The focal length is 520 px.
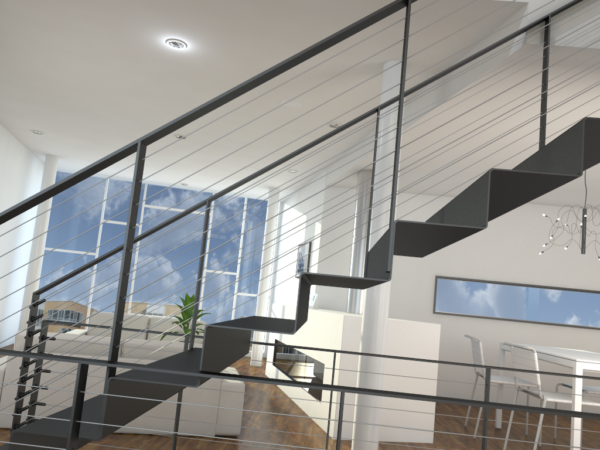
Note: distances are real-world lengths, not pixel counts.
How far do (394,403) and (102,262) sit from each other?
526cm

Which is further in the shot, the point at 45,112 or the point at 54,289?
the point at 54,289

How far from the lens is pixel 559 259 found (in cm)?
557

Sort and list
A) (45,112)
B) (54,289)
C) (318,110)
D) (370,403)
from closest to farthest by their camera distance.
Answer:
(370,403) → (318,110) → (45,112) → (54,289)

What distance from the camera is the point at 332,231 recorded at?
5722 mm

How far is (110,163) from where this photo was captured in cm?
152

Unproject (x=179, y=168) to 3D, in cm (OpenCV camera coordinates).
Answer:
(-152, -88, 653)

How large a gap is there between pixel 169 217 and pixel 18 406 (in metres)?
5.63

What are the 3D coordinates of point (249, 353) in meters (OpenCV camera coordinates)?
(-0.76, 1.73, 7.81)

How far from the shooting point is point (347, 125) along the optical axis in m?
2.36

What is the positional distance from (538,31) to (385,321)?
1665mm

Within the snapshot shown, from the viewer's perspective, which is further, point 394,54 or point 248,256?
point 248,256

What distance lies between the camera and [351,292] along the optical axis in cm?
481

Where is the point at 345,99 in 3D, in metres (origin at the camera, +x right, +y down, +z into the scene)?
(0.34, -1.02, 3.80)

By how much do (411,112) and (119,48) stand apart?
1992 millimetres

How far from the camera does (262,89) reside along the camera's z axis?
377 centimetres

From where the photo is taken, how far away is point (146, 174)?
710 centimetres

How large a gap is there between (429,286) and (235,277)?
10.9ft

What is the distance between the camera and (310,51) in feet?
4.93

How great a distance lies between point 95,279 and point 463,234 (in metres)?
6.87

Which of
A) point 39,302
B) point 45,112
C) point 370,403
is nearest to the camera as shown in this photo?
point 39,302

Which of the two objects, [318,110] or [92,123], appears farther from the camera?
[92,123]

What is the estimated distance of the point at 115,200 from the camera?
7.62 meters
